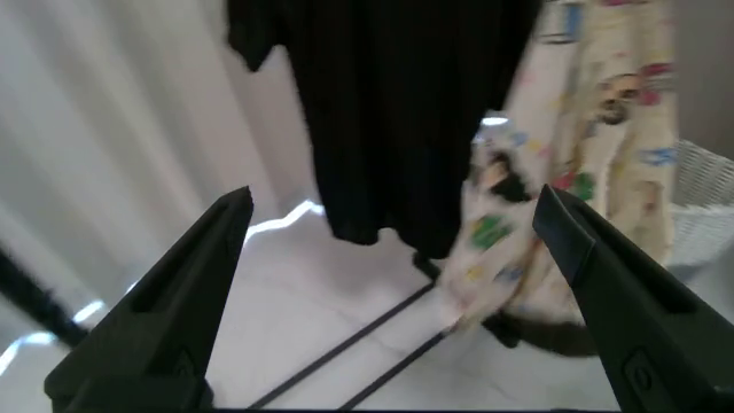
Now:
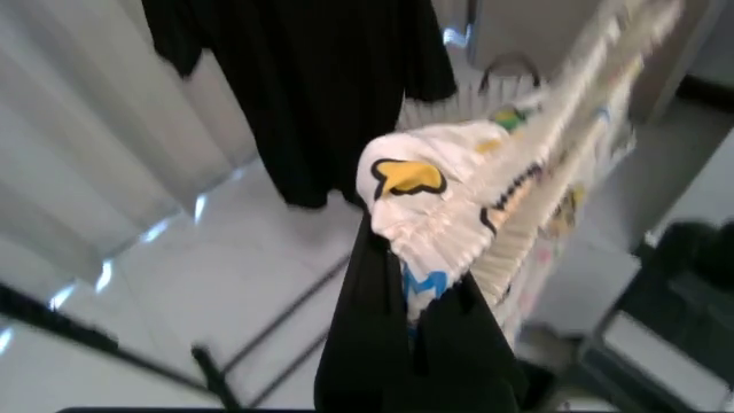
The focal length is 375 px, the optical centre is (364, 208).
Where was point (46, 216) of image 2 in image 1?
[87, 226]
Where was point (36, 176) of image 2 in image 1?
[87, 182]
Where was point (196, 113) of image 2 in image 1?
[254, 143]
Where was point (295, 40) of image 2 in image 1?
[376, 31]
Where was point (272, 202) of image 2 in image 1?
[314, 246]
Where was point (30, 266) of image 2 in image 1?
[57, 278]
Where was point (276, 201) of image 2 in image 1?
[319, 245]
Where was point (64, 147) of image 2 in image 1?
[121, 157]
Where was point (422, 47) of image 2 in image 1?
[521, 42]
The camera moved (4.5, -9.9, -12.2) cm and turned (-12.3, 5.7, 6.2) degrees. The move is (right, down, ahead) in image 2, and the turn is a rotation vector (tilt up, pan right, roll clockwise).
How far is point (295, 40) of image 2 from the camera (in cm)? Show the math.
Match in image 1: (376, 31)
Lens distortion: small
Without the rotation = (376, 31) rotated by (12.3, -5.7, -6.2) degrees = (311, -80)
Parallax in y = -80 - 40 = -120 px
Pixels from centre = -80 - 208 = -288 px
Depth = (focal length × move down - pixels from centre × move ahead) / parallax = (375 × (-9.9) - (-288) × (-12.2)) / (-120) = (-3712.5 - 3513.6) / (-120) = -7226.1 / (-120) = 60.2 cm
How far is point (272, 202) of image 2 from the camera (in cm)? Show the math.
Match in image 1: (314, 246)
Lens distortion: small
Without the rotation = (314, 246) rotated by (12.3, -5.7, -6.2) degrees = (275, 173)
Parallax in y = 173 - 202 = -29 px
Pixels from centre = 173 - 208 = -35 px
Depth = (focal length × move down - pixels from centre × move ahead) / parallax = (375 × (-9.9) - (-35) × (-12.2)) / (-29) = (-3712.5 - 427) / (-29) = -4139.5 / (-29) = 142.7 cm
